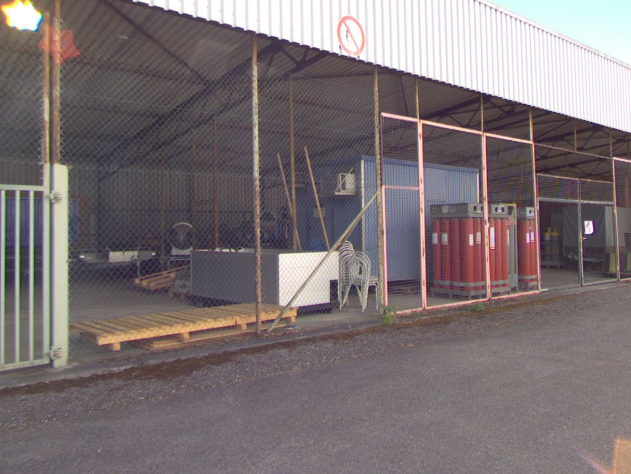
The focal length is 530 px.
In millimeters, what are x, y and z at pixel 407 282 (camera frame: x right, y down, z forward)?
(2360, 1126, 14004)

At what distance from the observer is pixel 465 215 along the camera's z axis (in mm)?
10623

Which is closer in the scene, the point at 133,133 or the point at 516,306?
the point at 516,306

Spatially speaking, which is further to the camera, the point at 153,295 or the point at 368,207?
the point at 153,295

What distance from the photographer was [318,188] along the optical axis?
39.0 feet

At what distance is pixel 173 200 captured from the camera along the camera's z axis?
21.2 m

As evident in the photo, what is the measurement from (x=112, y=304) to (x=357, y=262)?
4647 millimetres

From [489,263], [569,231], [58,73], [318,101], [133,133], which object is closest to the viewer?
[58,73]

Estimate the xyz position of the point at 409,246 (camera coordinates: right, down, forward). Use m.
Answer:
(2.05, 0.20, 11.83)

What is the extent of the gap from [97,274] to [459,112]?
42.4 ft

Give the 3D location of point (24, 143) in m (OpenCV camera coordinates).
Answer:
(-9.68, -2.99, 16.71)

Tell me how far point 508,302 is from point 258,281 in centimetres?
539

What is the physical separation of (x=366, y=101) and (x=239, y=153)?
6928mm

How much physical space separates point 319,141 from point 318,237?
8945mm

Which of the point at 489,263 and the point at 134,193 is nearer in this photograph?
the point at 489,263

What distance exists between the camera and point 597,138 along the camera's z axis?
24.1 m

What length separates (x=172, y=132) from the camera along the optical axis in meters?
14.4

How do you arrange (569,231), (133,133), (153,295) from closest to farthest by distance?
(153,295), (133,133), (569,231)

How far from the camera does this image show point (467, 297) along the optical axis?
1085cm

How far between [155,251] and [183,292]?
5.18m

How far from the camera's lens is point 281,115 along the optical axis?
53.6ft

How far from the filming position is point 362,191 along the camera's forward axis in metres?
10.8

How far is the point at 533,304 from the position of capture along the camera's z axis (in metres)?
10.1
